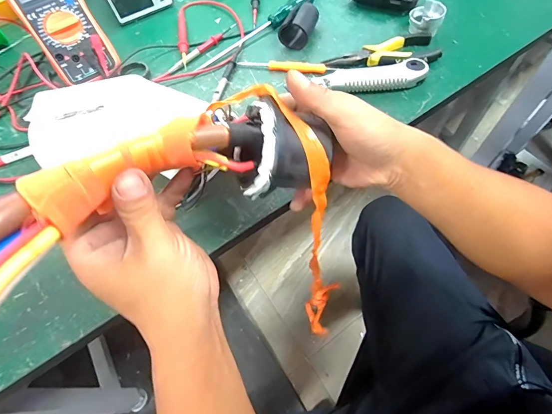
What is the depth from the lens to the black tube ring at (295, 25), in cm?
47.8
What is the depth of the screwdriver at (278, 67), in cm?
45.8
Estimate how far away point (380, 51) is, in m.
0.44
